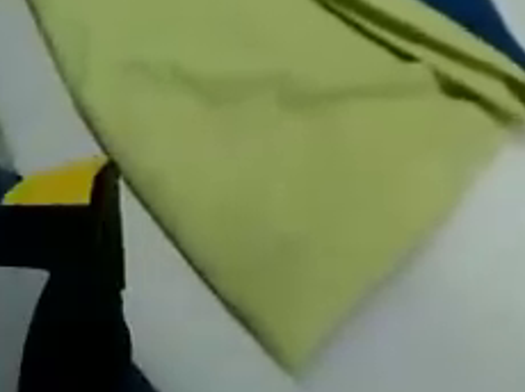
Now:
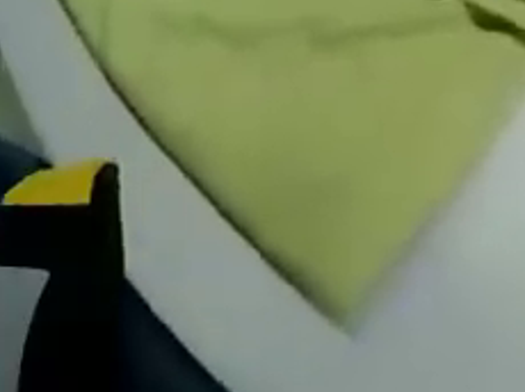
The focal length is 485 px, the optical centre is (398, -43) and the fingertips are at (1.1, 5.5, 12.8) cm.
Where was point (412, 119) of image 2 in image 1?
[373, 185]
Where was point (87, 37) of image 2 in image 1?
[66, 73]
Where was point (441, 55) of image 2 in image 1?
[408, 121]
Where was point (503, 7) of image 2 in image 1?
[472, 78]
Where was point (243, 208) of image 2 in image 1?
[206, 257]
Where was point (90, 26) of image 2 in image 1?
[68, 62]
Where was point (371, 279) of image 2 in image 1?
[323, 335]
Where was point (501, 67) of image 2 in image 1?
[466, 136]
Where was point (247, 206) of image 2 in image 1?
[211, 256]
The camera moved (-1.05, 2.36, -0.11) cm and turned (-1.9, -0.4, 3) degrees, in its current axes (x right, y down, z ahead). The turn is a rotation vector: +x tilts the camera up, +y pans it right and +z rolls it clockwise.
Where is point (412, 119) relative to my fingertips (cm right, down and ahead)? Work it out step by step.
In image 1: (373, 185)
Lens distortion: too large to triangulate
Depth ≈ 19.8 cm
Right of the camera ≈ 0.6 cm
Down from the camera ≈ 6.9 cm
Offset = (right, down, depth) - fingertips = (0.6, 6.9, 19.8) - (1.1, 5.5, 12.8) = (-0.5, 1.4, 7.0) cm
Between the fingers? no
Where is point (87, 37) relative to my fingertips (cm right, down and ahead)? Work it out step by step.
In image 1: (66, 73)
Lens distortion: too large to triangulate
Depth ≈ 22.2 cm
Right of the camera ≈ -16.9 cm
Down from the camera ≈ 4.3 cm
Offset = (right, down, depth) - fingertips = (-16.9, 4.3, 22.2) - (1.1, 5.5, 12.8) = (-18.0, -1.2, 9.4) cm
Between the fingers? no
